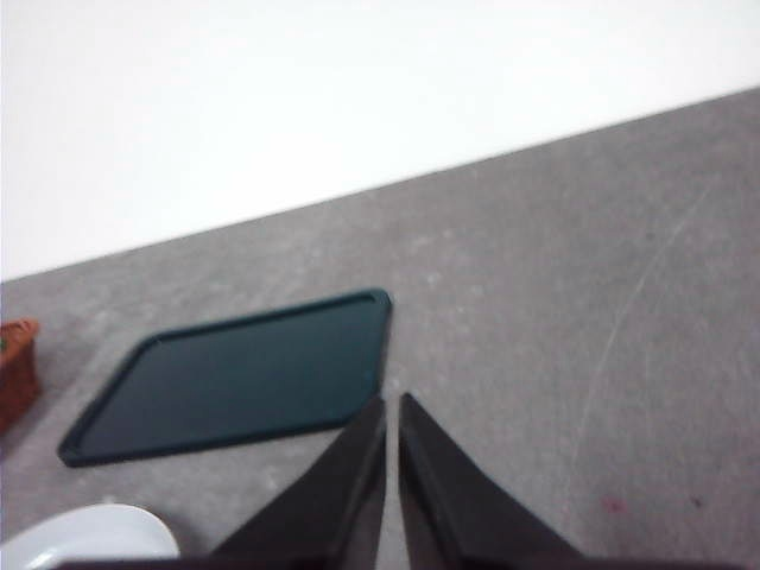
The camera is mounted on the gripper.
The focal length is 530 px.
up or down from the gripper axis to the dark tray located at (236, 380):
down
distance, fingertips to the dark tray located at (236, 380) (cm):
34.9
